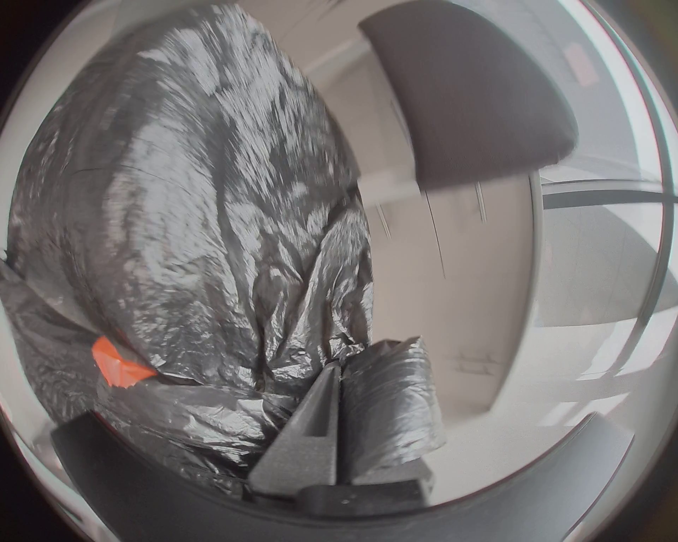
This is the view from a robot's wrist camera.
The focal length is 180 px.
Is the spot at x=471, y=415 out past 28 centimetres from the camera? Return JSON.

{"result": true}

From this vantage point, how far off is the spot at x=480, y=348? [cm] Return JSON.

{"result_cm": 48.8}

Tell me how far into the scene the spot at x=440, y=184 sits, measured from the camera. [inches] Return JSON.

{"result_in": 6.2}

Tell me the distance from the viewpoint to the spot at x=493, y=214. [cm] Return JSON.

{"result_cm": 30.2}

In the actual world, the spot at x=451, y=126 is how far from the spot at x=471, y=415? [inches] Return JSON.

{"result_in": 44.5}

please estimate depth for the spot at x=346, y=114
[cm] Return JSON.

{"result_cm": 35.0}

